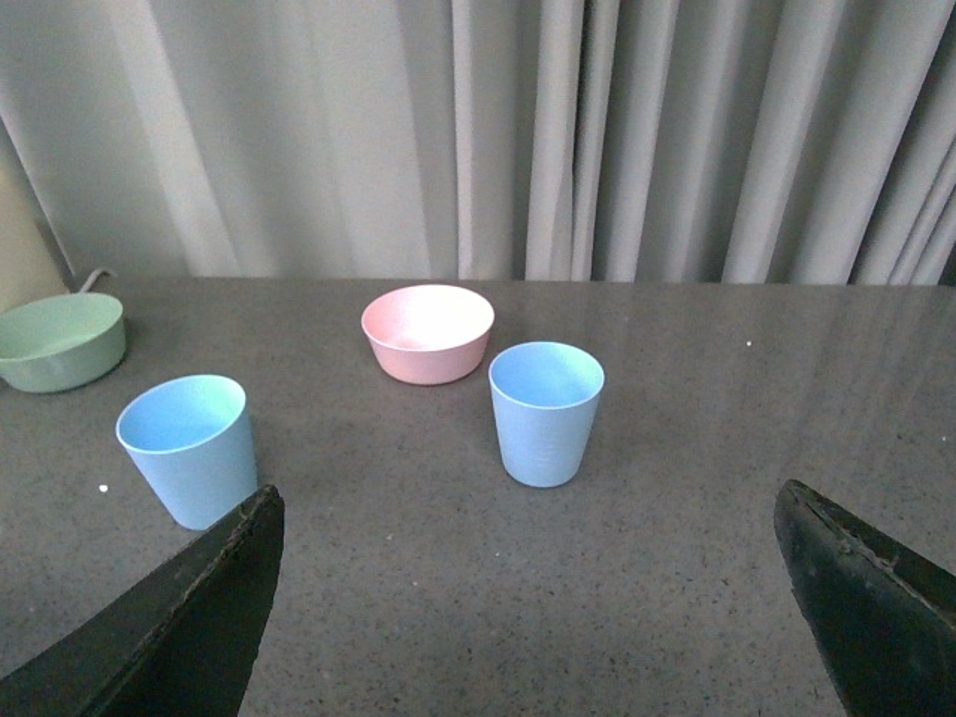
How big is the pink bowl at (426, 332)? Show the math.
Actual span ≈ 11.1 cm
Opposite edges: (366, 335), (487, 335)
Span in pixels = 487 - 366 = 121 px
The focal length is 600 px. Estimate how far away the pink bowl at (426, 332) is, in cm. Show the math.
Distance = focal length × actual span / span in pixels = 600 × 11.1 / 121 = 55.0 cm
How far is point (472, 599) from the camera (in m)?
0.35
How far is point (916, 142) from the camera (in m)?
0.58
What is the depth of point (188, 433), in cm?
40.8
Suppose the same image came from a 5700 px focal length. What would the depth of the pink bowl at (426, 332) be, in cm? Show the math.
Distance = focal length × actual span / span in pixels = 5700 × 11.1 / 121 = 522.9 cm
